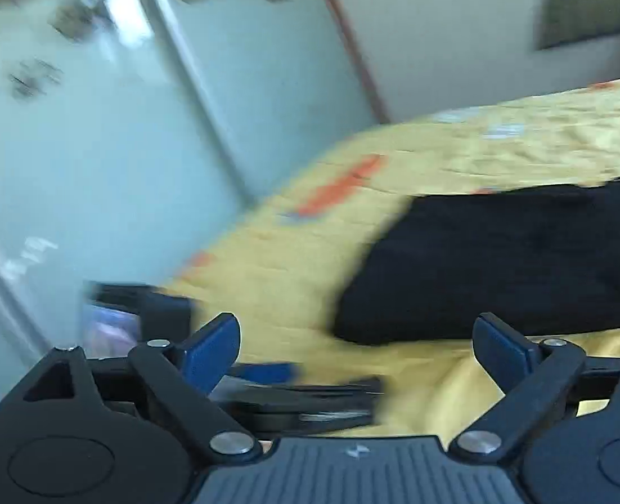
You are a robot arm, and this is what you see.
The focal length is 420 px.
The folded pants seen at (x=520, y=261) appears at a camera distance of 305 mm.
Of the pair point (x=448, y=126) and point (x=166, y=370), the one farther out is point (x=448, y=126).
Of point (x=330, y=276) and point (x=415, y=102), the camera is closer to point (x=330, y=276).
Of point (x=594, y=73) and point (x=575, y=311), the camera is closer to point (x=575, y=311).
Point (x=244, y=43) appears at a camera distance of 1208 mm.
